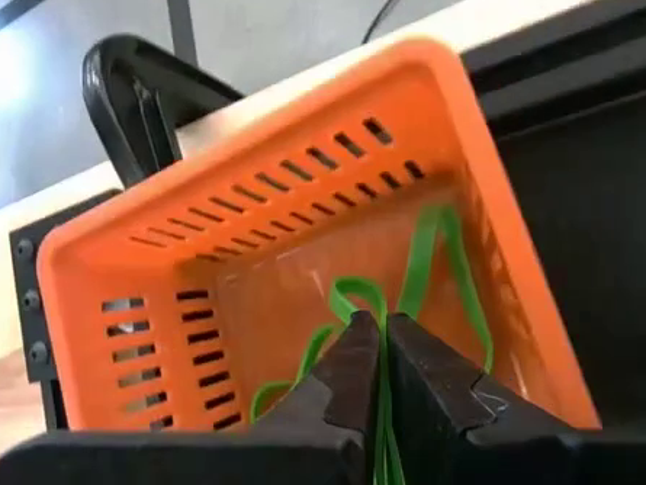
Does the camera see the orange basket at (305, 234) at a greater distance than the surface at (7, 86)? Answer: no
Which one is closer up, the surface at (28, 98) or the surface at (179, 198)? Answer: the surface at (179, 198)
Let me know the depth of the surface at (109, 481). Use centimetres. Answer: 3.6cm
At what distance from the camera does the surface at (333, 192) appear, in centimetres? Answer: 13.4cm
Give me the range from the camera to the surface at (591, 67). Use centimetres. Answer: 11.6cm
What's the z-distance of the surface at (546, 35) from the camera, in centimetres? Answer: 12.0cm
